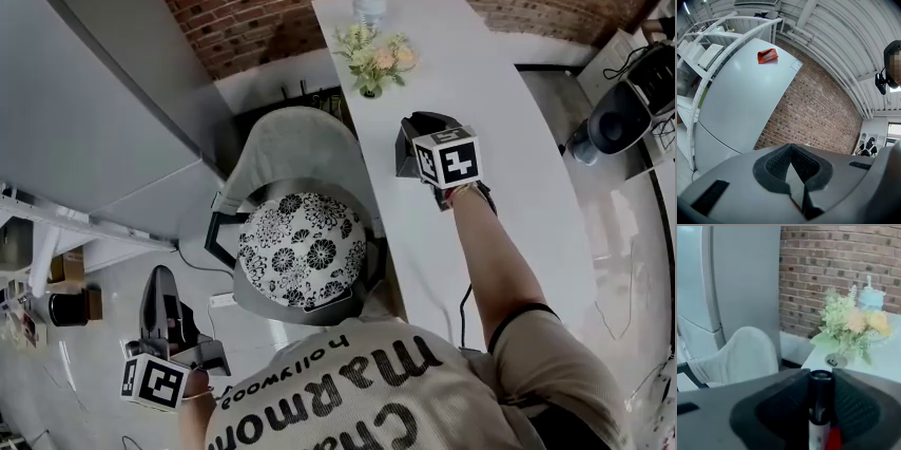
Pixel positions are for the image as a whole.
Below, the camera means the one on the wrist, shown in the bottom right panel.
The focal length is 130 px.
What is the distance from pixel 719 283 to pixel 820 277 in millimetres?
604

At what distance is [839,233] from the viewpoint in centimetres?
56.7

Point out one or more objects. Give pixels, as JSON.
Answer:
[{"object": "black pen", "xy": [818, 425]}]

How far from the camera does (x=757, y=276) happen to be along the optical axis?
681mm

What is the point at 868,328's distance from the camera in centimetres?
23.3

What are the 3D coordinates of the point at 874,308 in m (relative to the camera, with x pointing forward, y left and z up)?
(0.373, -0.291, 0.089)

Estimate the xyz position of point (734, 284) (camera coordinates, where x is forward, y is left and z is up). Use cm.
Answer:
(57.5, 26.3, 23.4)

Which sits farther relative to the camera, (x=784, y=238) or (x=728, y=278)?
(x=784, y=238)

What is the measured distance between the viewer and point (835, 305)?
1.033 ft

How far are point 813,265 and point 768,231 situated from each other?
0.364m

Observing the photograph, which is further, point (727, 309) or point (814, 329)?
point (814, 329)

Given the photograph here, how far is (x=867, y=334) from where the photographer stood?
0.780 feet

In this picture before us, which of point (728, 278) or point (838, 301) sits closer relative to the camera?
point (838, 301)

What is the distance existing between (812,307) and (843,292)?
0.877ft

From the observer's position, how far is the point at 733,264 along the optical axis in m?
0.518

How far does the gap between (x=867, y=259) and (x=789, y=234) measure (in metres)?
0.568

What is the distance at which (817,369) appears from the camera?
0.315m

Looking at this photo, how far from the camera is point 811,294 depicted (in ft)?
2.882
